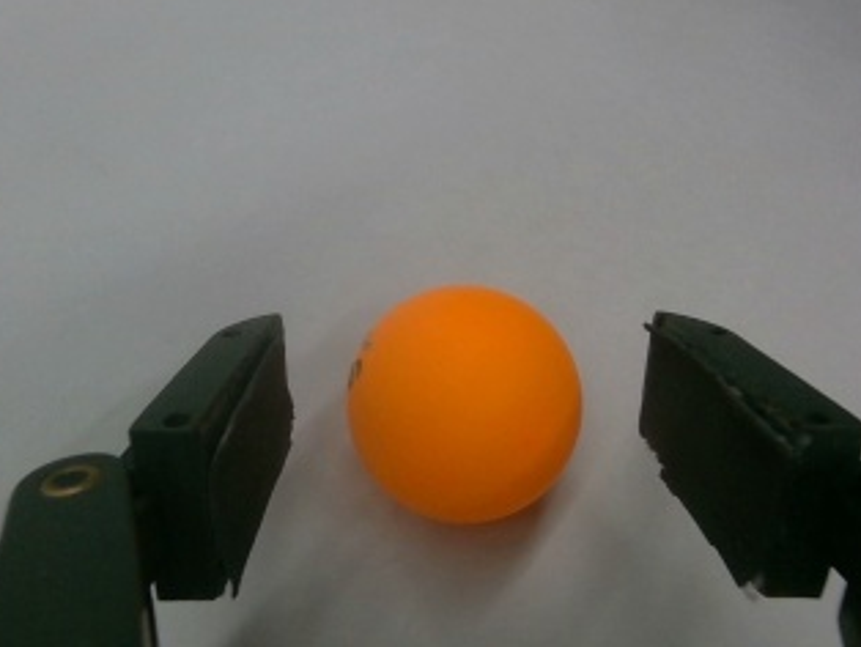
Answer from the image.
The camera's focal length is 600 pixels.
(1) How much jaw opening does the orange ball require in cm? No need to be exact.
Solution: 4 cm
